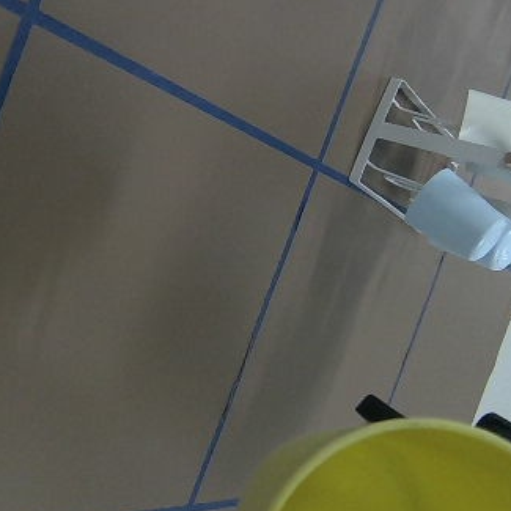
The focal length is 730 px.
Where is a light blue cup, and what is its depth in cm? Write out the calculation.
Position in the image: (448, 211)
Endpoints: (422, 190), (491, 249)
Size in pixels = √((491 - 422)² + (249 - 190)²) = 91 px
Physical size ≈ 9.7 cm
Depth = focal length · physical size / size in pixels = 730 · 9.7 / 91 = 77.8 cm
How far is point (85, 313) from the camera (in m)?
0.605
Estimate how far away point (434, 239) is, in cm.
79.8
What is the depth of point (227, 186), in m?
0.691
